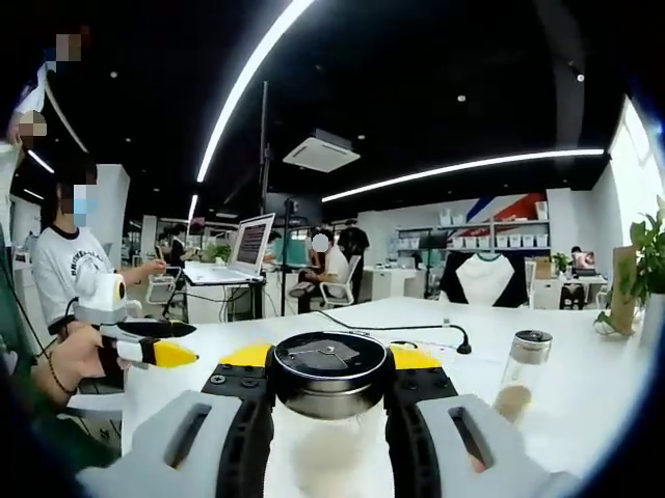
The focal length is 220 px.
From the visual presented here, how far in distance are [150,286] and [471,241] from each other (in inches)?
222.48

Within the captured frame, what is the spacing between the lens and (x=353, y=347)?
0.10 m

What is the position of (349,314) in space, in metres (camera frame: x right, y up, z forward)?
(0.070, -0.236, 0.759)

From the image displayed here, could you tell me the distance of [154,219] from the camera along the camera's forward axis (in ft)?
13.20

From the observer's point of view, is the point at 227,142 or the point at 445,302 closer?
the point at 445,302

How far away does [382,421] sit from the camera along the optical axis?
8.14 inches

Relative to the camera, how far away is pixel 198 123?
2313 millimetres

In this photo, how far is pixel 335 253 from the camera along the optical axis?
2.41 meters

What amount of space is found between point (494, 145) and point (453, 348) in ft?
11.69

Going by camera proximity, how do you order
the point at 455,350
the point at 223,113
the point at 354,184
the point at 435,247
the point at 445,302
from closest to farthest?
1. the point at 455,350
2. the point at 445,302
3. the point at 223,113
4. the point at 435,247
5. the point at 354,184

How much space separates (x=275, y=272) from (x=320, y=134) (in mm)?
1897

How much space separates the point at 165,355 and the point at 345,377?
20.7cm

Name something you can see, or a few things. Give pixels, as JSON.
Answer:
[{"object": "small jar", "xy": [517, 374]}]

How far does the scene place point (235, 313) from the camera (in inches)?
86.75

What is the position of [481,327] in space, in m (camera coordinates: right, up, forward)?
(0.466, -0.242, 0.527)

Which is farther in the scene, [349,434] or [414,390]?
[349,434]

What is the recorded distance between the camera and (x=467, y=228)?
4.31 meters

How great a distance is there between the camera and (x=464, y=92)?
5.247 ft
